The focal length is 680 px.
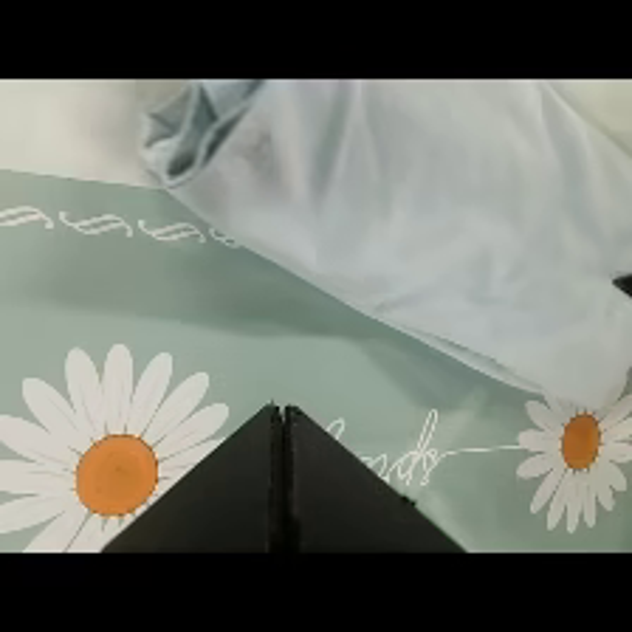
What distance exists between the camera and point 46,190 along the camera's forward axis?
0.943ft

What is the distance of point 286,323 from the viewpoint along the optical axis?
0.34 meters

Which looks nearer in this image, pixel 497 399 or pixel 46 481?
pixel 46 481

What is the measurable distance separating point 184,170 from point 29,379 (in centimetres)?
11.5

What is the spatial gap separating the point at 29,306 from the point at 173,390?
2.95 inches

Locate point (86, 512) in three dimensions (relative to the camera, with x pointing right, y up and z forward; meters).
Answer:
(-0.093, -0.083, 0.303)

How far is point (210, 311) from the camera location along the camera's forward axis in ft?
1.07

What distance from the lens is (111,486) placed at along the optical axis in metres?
0.31

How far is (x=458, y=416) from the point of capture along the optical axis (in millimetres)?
403

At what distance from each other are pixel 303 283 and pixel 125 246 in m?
0.09

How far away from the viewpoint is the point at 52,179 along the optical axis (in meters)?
0.29

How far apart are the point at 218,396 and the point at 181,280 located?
59 mm

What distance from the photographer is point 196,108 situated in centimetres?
30.8

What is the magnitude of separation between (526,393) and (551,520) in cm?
9.0

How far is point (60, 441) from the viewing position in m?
0.30

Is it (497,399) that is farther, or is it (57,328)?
(497,399)

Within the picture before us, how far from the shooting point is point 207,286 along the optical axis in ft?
1.06

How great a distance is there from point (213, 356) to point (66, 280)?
7.7cm

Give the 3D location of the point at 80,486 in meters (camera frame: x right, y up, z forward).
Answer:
(-0.095, -0.071, 0.301)

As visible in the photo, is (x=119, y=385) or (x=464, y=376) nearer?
(x=119, y=385)

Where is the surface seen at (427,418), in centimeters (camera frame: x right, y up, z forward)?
(7.7, -5.3, 39.2)
